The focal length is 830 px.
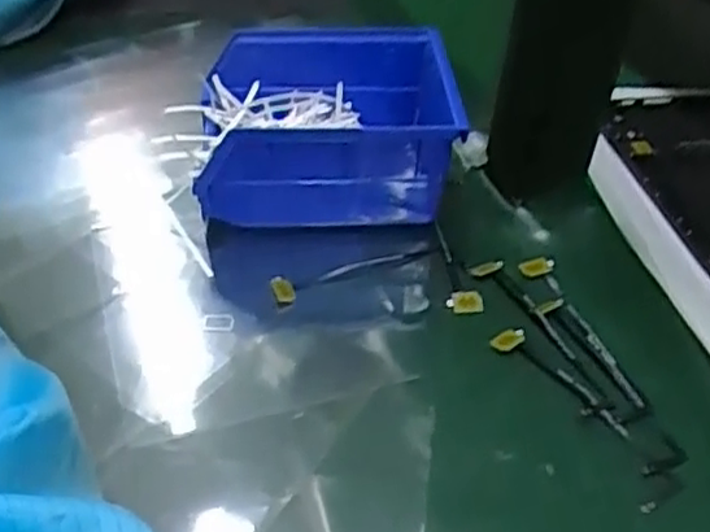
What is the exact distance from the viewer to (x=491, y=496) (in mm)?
342

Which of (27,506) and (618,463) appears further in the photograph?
(618,463)

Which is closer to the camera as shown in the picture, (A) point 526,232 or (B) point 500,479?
(B) point 500,479

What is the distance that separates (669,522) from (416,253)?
0.595 ft

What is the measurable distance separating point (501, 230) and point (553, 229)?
0.029 m

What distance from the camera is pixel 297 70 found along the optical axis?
1.547 feet

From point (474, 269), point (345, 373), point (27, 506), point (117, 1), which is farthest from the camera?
point (117, 1)

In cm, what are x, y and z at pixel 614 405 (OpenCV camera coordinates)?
(11.5, 6.2, 37.7)

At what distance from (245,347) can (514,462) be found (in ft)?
0.445

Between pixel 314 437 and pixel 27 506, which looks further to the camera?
pixel 314 437

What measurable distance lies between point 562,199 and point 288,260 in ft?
0.527

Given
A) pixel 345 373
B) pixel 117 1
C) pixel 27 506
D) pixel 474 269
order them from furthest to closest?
pixel 117 1 → pixel 474 269 → pixel 345 373 → pixel 27 506

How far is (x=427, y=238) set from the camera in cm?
46.1

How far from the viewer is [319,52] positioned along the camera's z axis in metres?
0.465

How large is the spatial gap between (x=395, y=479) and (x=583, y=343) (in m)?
0.117

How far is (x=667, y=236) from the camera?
0.452 metres

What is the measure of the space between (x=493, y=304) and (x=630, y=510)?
121mm

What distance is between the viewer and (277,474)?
0.351 metres

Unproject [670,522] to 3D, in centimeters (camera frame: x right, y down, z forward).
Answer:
(12.5, 10.2, 33.9)

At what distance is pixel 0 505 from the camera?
227 millimetres

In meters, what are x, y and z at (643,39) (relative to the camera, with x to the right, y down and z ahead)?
(0.176, -0.138, 0.517)

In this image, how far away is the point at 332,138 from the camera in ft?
1.327

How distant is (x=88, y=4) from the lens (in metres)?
0.659
